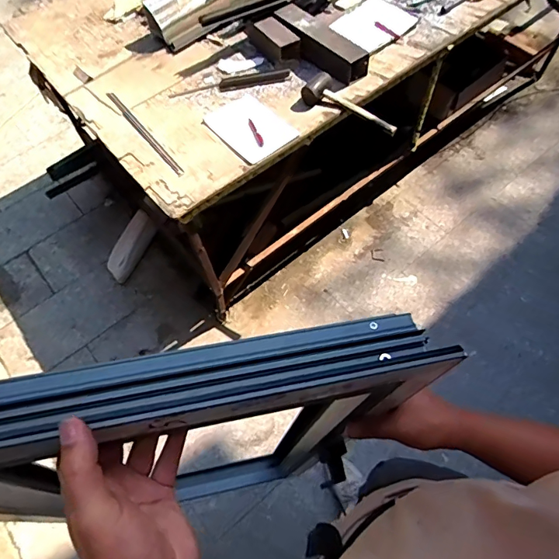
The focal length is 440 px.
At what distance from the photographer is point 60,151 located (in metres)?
2.20

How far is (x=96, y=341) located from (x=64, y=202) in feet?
2.49

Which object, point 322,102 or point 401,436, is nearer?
point 401,436

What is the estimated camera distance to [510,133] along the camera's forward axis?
2.25 meters

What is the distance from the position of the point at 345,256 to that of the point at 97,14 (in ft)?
4.36

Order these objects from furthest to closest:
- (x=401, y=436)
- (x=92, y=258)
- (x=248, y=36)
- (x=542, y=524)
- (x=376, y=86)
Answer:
(x=92, y=258), (x=248, y=36), (x=376, y=86), (x=401, y=436), (x=542, y=524)

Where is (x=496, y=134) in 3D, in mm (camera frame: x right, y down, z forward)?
(1113, -743, 2244)

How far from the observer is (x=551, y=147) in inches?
86.78

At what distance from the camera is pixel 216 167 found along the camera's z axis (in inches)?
47.24

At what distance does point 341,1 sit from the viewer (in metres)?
1.67

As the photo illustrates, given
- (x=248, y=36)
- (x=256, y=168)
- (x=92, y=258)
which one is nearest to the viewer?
(x=256, y=168)

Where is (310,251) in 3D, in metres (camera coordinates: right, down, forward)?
(0.136, -0.119, 1.894)

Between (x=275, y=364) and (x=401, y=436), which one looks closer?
(x=275, y=364)

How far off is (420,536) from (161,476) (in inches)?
9.06

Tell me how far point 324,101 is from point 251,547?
1407 mm

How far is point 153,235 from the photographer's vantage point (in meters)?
1.85

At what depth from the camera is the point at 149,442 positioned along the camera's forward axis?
378mm

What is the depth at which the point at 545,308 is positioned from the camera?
180.2cm

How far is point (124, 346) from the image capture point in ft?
5.62

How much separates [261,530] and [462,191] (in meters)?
1.67

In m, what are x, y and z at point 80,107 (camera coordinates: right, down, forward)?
(-0.611, -0.528, 1.343)

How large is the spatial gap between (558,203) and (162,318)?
1.89 m
